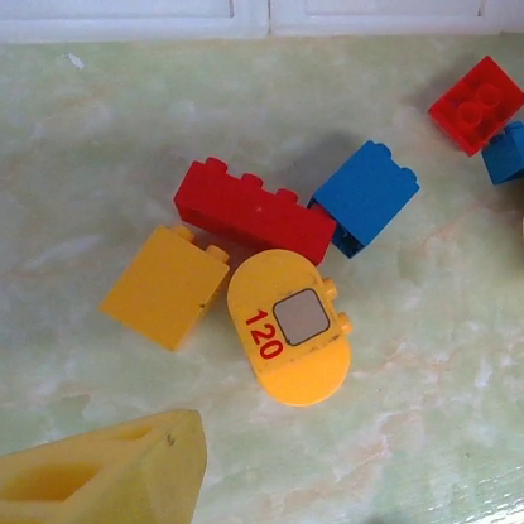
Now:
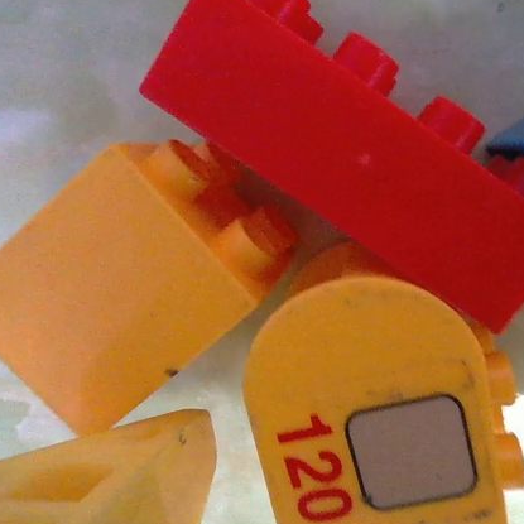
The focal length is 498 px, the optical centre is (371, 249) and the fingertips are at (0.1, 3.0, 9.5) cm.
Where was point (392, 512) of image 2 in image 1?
[299, 345]
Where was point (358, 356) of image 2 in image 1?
[272, 280]
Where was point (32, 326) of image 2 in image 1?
[139, 304]
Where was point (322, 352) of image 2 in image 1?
[258, 281]
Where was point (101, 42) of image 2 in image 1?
[123, 202]
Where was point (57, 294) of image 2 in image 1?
[148, 287]
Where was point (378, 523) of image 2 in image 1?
[295, 352]
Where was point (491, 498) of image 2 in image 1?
[337, 329]
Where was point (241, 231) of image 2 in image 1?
[216, 245]
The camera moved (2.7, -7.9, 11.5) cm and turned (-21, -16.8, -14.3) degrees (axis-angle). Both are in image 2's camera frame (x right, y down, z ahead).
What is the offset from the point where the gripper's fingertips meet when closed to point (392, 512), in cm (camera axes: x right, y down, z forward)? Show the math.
In image 1: (299, 345)
Lens distortion: small
Without the rotation = (299, 345) rotated by (21, 16.8, 14.3) degrees = (448, 159)
Parallax in y = 159 - 512 = -353 px
Pixels from centre = 159 - 249 = -90 px
Depth = (focal length * move down - pixels from centre * move ahead) / parallax = (498 * (-7.9) - (-90) * 11.5) / (-353) = (-3934.2 - (-1035)) / (-353) = -2899.2 / (-353) = 8.2 cm
Right of the camera = (x - centre x) * depth / focal length = (392 - 371) * 8.2 / 498 = 0.3 cm
Down from the camera = (y - centre y) * depth / focal length = (512 - 249) * 8.2 / 498 = 4.3 cm
From the fingertips = (right, down, depth) - fingertips = (0.3, 4.3, 8.2) - (0.1, 3.0, 9.5) = (0.2, 1.3, -1.3) cm
Between the fingers? yes
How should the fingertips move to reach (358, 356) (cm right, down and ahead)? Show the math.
In image 1: (272, 280)
Lens distortion: small
Without the rotation = (272, 280) rotated by (21, 16.8, 14.3) degrees = (437, 86)
Parallax in y = 86 - 356 = -270 px
Pixels from centre = 86 - 249 = -163 px
Depth = (focal length * move down - pixels from centre * move ahead) / parallax = (498 * (-7.9) - (-163) * 11.5) / (-270) = (-3934.2 - (-1874.5)) / (-270) = -2059.7 / (-270) = 7.6 cm
Right of the camera = (x - centre x) * depth / focal length = (358 - 371) * 7.6 / 498 = -0.2 cm
Down from the camera = (y - centre y) * depth / focal length = (356 - 249) * 7.6 / 498 = 1.6 cm
From the fingertips = (right, down, depth) - fingertips = (-0.2, 1.6, 7.6) - (0.1, 3.0, 9.5) = (-0.3, -1.4, -1.9) cm
Between the fingers? no
